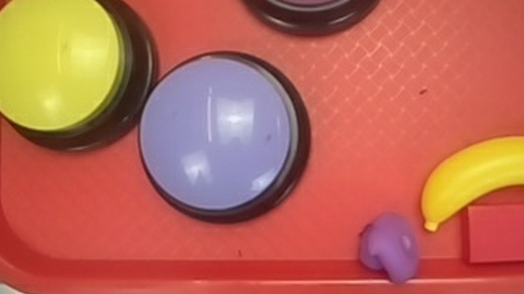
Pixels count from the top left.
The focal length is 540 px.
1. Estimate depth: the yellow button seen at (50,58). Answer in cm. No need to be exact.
24 centimeters.
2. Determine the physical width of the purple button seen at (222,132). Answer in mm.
75 millimeters.
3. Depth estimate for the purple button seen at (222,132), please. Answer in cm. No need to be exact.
24 centimeters.
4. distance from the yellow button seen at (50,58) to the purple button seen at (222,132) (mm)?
87 millimeters.
